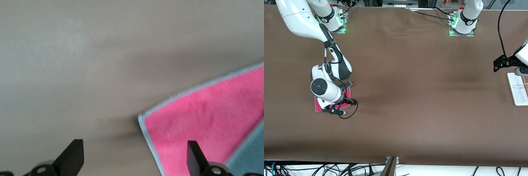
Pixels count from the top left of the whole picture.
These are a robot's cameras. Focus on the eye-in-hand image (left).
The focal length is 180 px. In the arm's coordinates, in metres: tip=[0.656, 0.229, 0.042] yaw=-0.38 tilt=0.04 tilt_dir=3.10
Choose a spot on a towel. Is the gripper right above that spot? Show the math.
Towel: pixel (218, 116)
Where the gripper would land: (140, 128)
Gap right in the picture ≈ 0.086 m
Gap up in the picture ≈ 0.014 m
Picture right, in the arm's axes = (cos(yaw), sin(yaw)) = (cos(-0.38), sin(-0.38)) = (0.929, -0.371)
Picture up, in the arm's axes = (-sin(yaw), cos(yaw)) = (0.371, 0.929)
Move = gap right × picture right + gap up × picture up = 0.086 × (0.929, -0.371) + 0.014 × (0.371, 0.929) = (0.085, -0.019) m
Target = tip + move = (0.656, 0.229) + (0.085, -0.019) = (0.741, 0.210) m
Length of the move = √(0.085² + (-0.019)²) = 0.087 m
Lined up (within 0.02 m)? 0.087 ≥ 0.02, so no
